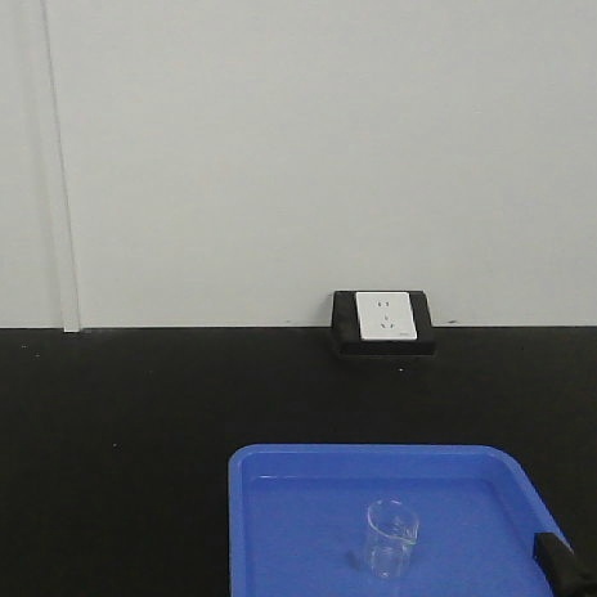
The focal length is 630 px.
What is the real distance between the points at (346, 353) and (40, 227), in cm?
51.6
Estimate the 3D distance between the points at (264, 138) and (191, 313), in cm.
31.3
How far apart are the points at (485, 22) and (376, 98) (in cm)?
17.5
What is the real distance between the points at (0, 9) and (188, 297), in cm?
50.1
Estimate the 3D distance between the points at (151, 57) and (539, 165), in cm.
60.3
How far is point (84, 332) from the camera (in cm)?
105.1
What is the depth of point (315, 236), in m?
1.002
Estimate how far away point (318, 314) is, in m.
1.059
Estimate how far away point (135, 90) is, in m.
0.904
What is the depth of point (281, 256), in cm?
101.7
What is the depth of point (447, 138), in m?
0.947
